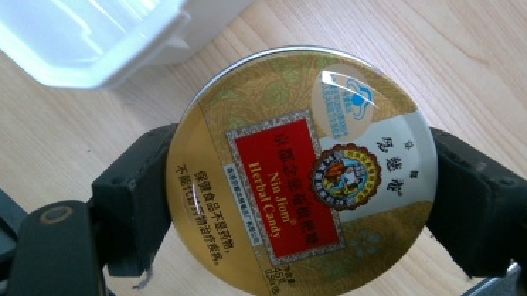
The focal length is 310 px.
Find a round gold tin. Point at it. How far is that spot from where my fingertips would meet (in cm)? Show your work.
Where the fingertips would meet: pixel (292, 143), depth ≈ 11.2 cm
Round gold tin: pixel (303, 170), depth ≈ 6.6 cm
Ahead = object depth - fingertip depth = 6.6 - 11.2 = -4.6 cm
Right of the fingertips ≈ -0.1 cm
Down from the fingertips ≈ 0.3 cm
Distance = √(ahead² + right² + down²) = √((-4.6)² + (-0.1)² + 0.3²) = 4.6 cm
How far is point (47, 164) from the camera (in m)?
0.243
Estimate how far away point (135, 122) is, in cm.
23.6
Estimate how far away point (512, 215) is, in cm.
6.2
